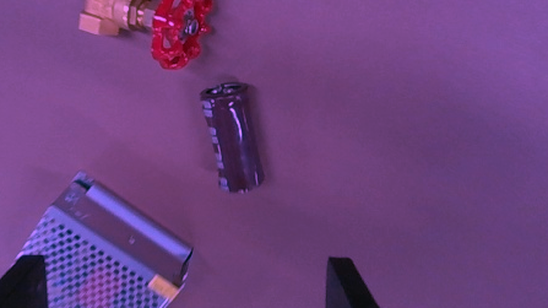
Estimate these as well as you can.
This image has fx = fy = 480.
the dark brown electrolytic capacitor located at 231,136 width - 1 inch
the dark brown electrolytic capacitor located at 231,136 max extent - 3 inches
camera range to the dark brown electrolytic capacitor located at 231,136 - 11 inches
